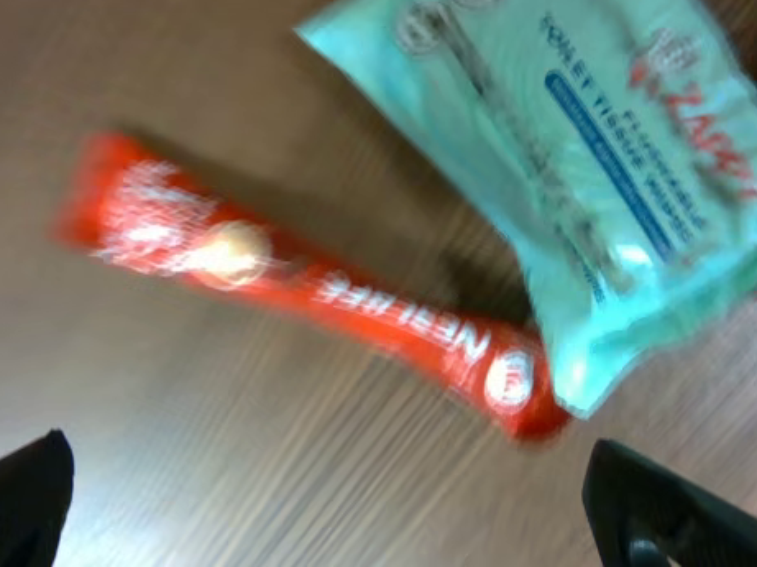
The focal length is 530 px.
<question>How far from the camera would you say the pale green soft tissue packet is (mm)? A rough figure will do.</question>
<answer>124 millimetres.</answer>
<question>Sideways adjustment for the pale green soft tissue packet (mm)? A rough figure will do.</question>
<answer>46 millimetres right.</answer>
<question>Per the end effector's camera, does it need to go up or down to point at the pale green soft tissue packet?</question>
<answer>Up.</answer>
